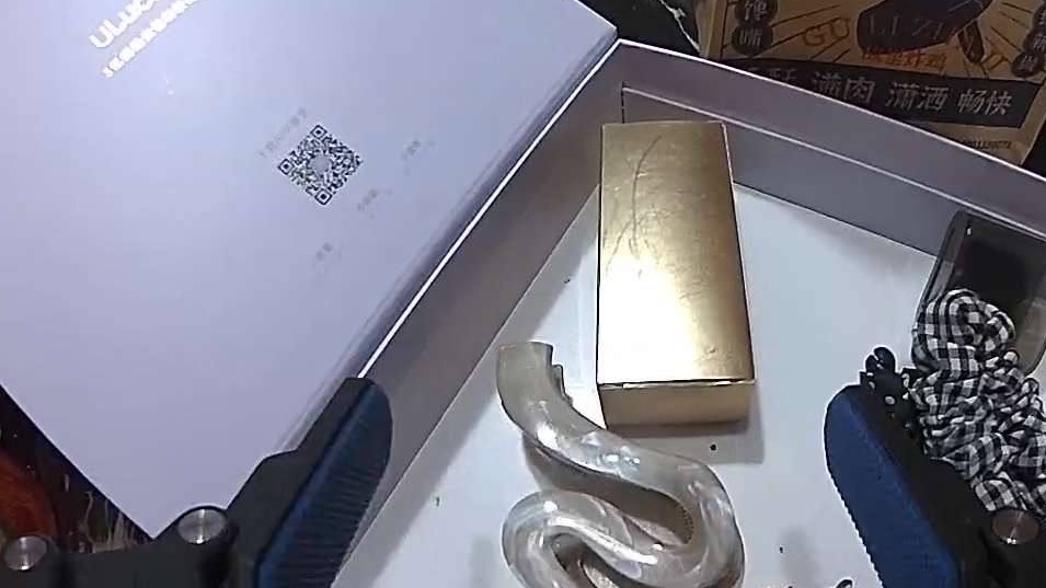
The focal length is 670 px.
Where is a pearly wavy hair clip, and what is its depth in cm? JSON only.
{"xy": [605, 550], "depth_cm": 15.2}
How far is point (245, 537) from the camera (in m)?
0.068
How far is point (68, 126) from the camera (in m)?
0.152
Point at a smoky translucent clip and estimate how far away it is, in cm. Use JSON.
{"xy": [1004, 277], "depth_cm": 18.6}
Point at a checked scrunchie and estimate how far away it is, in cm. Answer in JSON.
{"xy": [999, 407], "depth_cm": 16.2}
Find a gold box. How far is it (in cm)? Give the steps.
Location: (673, 265)
Edge pixels: (598, 278), (743, 269)
Size in pixels = √((743 - 598)² + (278 - 269)²) = 145 px
True size ≈ 4.4 cm
Distance from the camera = focal length · true size / size in pixels = 670 · 4.4 / 145 = 20.3 cm
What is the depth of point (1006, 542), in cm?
6.6
